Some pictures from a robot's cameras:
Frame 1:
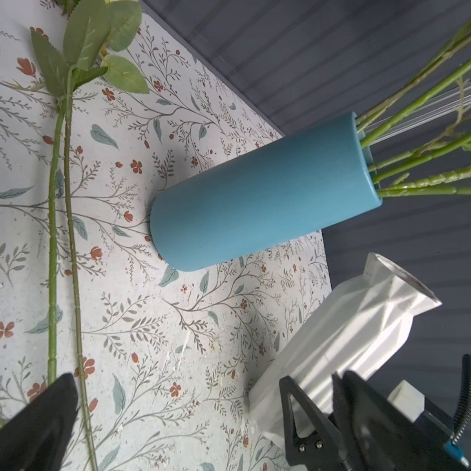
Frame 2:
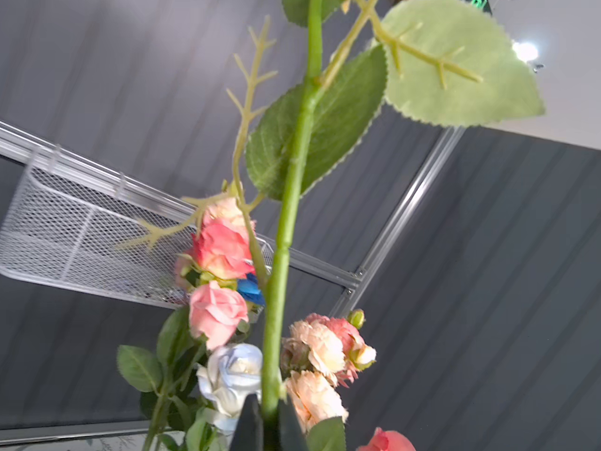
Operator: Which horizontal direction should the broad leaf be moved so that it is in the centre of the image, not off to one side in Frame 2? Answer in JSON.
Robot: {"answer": "left"}
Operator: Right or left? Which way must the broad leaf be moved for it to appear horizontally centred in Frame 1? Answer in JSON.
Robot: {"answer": "right"}
